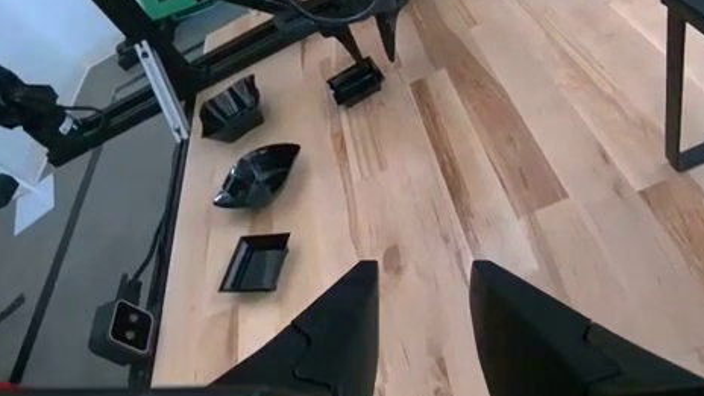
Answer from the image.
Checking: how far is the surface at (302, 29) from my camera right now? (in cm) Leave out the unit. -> 73.3
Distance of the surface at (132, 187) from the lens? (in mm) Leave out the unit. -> 2421
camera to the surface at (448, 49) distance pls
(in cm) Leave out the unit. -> 56.4
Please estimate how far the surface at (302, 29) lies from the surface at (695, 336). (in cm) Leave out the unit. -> 62.6
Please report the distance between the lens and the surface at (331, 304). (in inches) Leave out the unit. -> 3.2
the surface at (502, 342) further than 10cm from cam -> no
